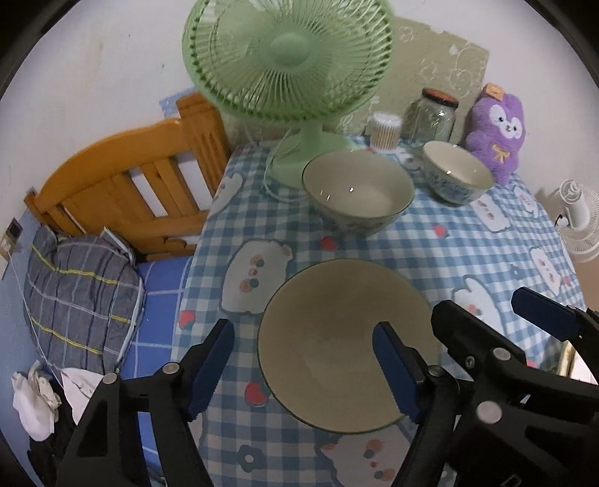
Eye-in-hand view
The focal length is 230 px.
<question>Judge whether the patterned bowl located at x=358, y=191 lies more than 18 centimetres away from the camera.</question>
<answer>yes</answer>
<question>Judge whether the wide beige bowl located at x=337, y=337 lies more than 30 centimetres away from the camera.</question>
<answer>no</answer>
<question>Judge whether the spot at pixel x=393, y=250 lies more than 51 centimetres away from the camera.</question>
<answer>no</answer>
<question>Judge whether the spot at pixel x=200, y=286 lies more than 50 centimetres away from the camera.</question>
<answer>no</answer>
